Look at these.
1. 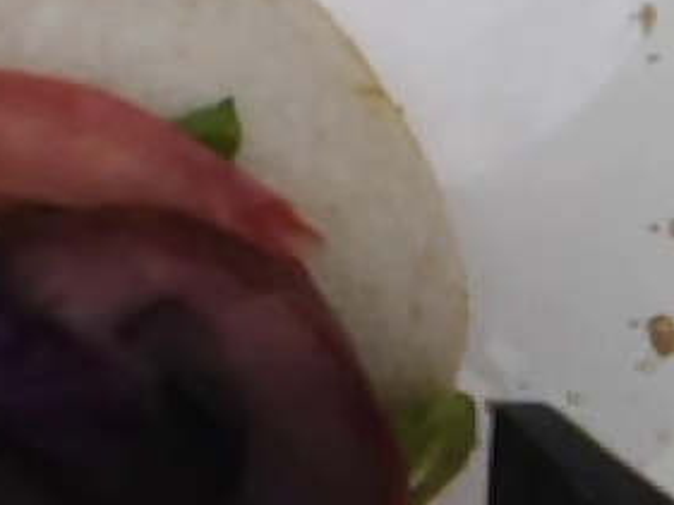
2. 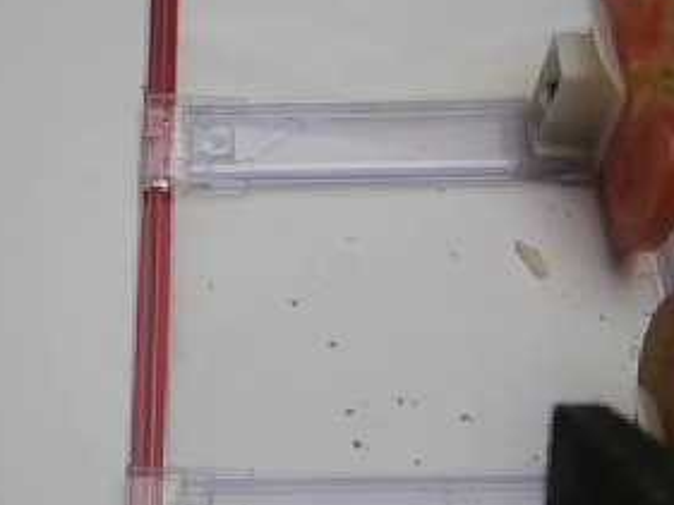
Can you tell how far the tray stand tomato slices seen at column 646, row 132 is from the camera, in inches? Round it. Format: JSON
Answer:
{"estimate_in": 14}
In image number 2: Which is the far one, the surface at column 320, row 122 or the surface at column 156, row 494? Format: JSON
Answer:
{"estimate": "surface at column 320, row 122"}
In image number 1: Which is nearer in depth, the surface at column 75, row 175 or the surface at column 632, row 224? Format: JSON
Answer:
{"estimate": "surface at column 75, row 175"}
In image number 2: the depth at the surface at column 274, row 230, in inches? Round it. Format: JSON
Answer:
{"estimate_in": 15}
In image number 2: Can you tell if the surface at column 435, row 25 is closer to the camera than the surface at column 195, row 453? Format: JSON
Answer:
{"estimate": false}
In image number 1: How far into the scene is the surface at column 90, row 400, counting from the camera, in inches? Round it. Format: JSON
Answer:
{"estimate_in": 5}
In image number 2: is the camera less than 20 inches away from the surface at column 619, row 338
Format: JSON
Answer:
{"estimate": true}
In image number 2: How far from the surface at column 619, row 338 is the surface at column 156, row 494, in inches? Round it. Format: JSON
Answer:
{"estimate_in": 6}
